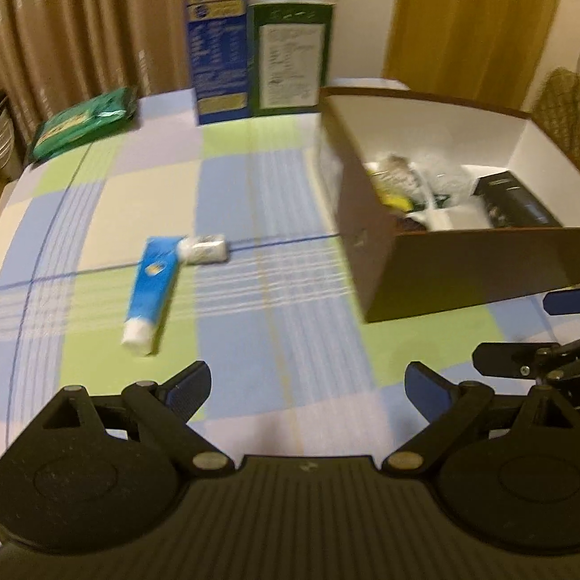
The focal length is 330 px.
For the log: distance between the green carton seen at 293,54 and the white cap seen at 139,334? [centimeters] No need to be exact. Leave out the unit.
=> 44
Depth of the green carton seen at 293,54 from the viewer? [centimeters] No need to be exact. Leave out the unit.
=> 41
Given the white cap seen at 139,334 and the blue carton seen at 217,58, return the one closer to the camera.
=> white cap
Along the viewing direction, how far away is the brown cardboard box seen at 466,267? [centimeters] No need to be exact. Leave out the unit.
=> 25
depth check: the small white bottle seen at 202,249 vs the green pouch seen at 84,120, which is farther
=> green pouch
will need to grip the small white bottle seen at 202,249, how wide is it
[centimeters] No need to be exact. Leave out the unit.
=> 3
